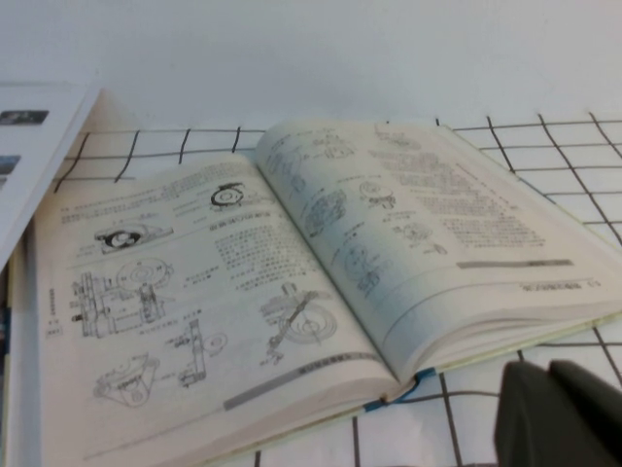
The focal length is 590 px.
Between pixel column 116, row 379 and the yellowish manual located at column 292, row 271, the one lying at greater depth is the yellowish manual located at column 292, row 271.
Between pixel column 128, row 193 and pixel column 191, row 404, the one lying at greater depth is pixel column 128, row 193.
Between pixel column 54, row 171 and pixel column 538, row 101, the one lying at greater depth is pixel column 538, row 101.
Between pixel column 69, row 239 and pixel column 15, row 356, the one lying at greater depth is pixel column 69, row 239.
